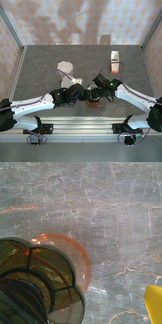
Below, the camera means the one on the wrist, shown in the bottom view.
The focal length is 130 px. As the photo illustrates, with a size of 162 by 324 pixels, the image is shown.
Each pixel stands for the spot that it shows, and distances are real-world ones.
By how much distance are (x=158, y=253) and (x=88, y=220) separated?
0.356 feet

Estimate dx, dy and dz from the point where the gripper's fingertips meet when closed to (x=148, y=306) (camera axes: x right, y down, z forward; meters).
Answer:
(0.042, 0.009, -0.006)

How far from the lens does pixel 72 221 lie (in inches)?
7.31

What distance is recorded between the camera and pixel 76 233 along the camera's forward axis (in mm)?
187

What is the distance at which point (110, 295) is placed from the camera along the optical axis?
0.193 meters

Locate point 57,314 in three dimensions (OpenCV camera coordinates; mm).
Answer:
(-19, 59, 108)

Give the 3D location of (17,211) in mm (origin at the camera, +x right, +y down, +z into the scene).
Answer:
(-90, -45, 190)

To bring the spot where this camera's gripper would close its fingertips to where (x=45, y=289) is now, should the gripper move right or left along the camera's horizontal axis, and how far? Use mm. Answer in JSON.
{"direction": "left", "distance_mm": 32}

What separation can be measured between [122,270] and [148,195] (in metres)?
0.110

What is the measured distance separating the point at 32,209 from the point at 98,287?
14.7 centimetres

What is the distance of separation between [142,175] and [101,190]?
5.7 centimetres

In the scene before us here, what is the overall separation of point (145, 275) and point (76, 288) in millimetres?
125

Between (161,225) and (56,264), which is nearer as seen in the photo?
(56,264)

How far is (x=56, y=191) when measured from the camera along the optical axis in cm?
18.3

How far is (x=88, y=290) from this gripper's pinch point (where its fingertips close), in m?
0.108

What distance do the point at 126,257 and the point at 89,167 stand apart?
13.4 centimetres

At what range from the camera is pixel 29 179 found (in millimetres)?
184

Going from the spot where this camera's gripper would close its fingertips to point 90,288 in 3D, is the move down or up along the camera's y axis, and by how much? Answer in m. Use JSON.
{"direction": "down", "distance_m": 0.032}

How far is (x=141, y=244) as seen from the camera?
0.596 ft

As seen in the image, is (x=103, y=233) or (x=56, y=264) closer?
(x=56, y=264)

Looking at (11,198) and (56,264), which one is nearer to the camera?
(56,264)

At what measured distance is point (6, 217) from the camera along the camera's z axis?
193mm

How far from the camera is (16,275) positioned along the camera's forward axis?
0.341 ft

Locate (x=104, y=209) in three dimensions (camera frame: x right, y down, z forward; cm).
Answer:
(3.2, -4.6, 18.0)

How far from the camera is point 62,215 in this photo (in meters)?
0.186
